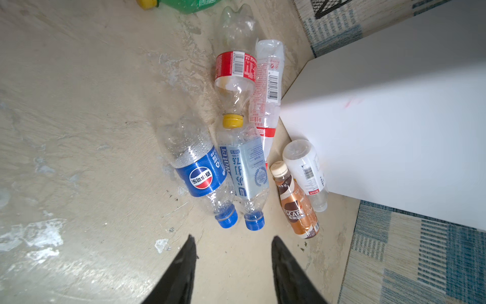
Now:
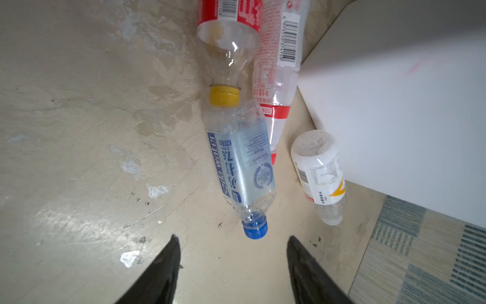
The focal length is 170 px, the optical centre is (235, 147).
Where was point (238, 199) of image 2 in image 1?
[244, 193]
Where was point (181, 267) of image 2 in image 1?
[197, 257]
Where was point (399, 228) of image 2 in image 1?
[372, 237]
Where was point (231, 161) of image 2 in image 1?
[239, 164]
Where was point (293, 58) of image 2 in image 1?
[276, 97]
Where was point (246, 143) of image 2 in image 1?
[249, 152]
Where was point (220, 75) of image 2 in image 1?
[230, 108]
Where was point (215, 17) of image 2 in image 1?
[230, 74]
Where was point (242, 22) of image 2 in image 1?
[246, 77]
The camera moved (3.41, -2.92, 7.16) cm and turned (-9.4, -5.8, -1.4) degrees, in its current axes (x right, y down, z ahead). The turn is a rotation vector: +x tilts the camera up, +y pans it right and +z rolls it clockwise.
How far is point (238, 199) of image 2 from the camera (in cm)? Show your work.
Match in image 1: (244, 193)
Lens distortion: small
Corrected for the turn = (244, 193) rotated by (9.4, 5.8, 1.4) degrees = (260, 165)
Parallax in y = 165 − 199 = -34 px
Pixels from centre = 165 − 147 = 18 px
Depth = (focal length × move down − pixels from centre × move ahead) ÷ parallax = (170 × (-2.92) − 18 × 7.16) ÷ (-34) = (-496.4 − 128.88) ÷ (-34) = -625.28 ÷ (-34) = 18.4 cm
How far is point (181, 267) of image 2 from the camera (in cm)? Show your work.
Match in image 1: (197, 257)
Lens distortion: small, but non-square pixels can throw off triangulation
Depth by eye ≈ 20.8 cm
